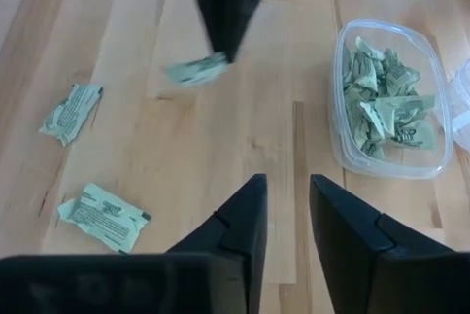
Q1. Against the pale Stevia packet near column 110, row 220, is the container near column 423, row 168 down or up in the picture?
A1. up

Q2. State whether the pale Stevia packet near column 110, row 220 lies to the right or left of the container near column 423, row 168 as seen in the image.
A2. left

